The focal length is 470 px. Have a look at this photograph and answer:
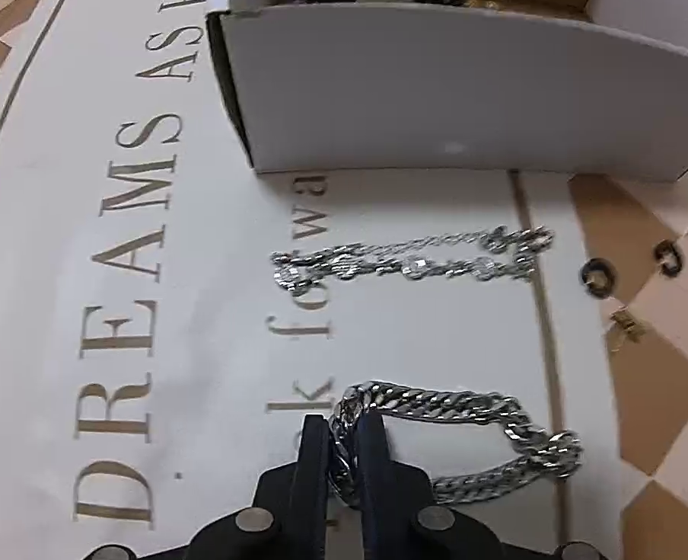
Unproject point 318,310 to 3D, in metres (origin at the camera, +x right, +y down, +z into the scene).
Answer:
(-0.008, 0.009, 0.141)

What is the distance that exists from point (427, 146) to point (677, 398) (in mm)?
126

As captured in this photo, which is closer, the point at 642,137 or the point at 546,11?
the point at 642,137

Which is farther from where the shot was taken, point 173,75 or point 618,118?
point 173,75

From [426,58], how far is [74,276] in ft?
0.432

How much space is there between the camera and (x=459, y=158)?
15.6cm

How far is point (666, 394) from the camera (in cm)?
13.3

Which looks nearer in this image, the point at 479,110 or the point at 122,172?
the point at 479,110

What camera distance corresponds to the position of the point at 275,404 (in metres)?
0.131

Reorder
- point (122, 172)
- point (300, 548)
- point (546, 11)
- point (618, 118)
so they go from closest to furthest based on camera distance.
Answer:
point (300, 548) → point (618, 118) → point (122, 172) → point (546, 11)

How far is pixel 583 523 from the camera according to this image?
0.118 metres

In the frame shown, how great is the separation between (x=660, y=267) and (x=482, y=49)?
0.111 metres

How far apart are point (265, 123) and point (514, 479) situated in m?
0.129

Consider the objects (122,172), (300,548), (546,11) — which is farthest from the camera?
(546,11)

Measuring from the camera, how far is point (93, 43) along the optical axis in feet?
0.623

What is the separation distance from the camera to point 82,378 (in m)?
0.131

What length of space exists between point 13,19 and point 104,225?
0.657ft

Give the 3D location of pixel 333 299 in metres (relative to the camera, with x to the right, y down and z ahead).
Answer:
(-0.003, 0.006, 0.143)

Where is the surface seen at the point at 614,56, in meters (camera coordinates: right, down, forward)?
(0.075, -0.063, 0.104)

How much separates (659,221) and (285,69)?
153 mm

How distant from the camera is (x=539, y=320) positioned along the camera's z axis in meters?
0.142

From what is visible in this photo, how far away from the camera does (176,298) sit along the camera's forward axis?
0.142 metres

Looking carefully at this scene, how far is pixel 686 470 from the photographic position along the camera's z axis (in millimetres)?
122
